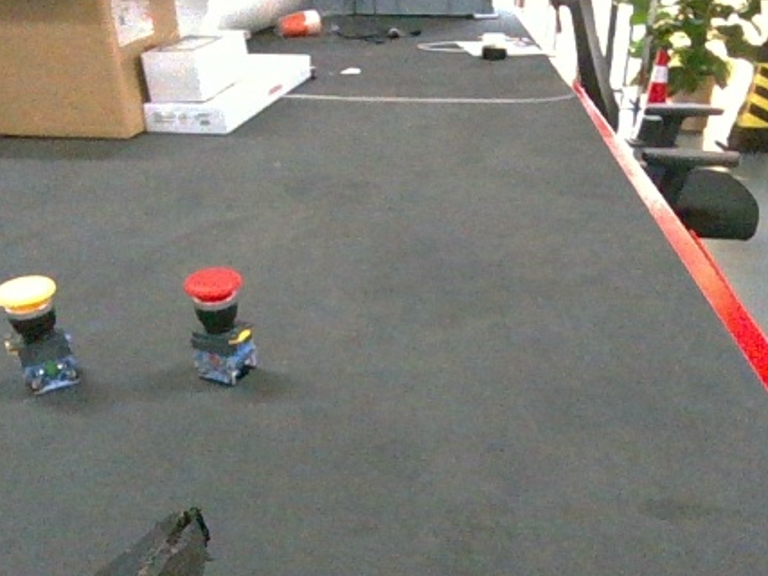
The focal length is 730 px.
the red-capped button left-right offset relative to the gripper (inches) = left 6.4
approach-axis distance from the gripper tips to the red-capped button (inches) = 15.0
